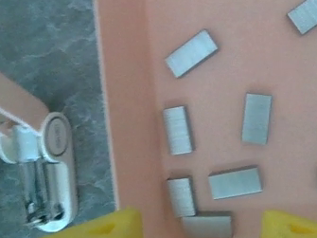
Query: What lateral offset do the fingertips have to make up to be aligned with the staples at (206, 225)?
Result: right: 0.003 m
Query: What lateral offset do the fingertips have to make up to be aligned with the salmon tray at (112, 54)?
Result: left: 0.038 m
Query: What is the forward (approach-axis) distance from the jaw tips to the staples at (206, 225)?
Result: 0.069 m
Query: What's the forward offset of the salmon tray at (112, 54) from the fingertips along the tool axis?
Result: 0.080 m
